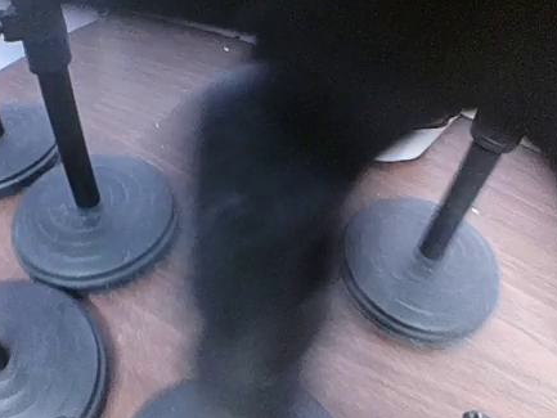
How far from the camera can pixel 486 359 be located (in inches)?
8.99

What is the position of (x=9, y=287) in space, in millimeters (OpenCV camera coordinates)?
(-151, 44, 211)

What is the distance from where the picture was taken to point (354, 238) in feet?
0.874

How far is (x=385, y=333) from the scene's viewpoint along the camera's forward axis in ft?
0.777

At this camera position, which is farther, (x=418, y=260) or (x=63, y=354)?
(x=418, y=260)

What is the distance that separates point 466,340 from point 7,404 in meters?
0.252

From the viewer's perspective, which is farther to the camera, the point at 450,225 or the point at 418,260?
the point at 418,260

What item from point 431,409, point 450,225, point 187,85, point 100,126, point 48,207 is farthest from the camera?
point 187,85

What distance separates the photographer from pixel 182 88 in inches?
15.48

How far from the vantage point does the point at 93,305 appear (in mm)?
229

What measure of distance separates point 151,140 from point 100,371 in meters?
0.197

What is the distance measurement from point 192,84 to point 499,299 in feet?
1.056

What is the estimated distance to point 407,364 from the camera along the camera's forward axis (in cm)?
22.4

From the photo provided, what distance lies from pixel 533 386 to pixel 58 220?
306 millimetres

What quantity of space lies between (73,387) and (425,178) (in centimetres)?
28.7

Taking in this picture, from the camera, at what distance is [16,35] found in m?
0.160

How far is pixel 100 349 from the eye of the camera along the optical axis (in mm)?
199

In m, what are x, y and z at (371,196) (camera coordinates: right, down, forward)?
(0.068, -0.009, 0.314)

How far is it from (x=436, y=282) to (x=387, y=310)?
37 millimetres

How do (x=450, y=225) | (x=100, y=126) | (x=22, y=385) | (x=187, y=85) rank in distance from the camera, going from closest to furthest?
(x=22, y=385) < (x=450, y=225) < (x=100, y=126) < (x=187, y=85)

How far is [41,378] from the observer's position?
177 mm

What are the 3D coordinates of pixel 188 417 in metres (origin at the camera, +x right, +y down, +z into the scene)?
(-0.040, 0.095, 0.181)
